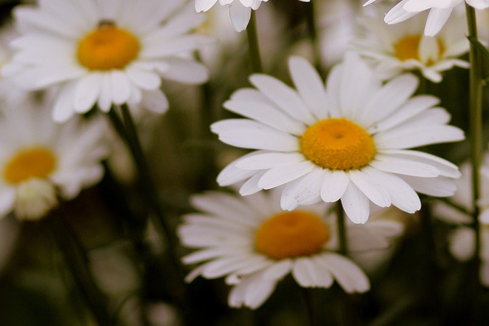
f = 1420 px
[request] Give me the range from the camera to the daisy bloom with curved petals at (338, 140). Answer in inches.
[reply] About 13.7 inches.
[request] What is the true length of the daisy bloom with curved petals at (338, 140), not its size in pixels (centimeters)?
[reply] About 6.1 centimeters.
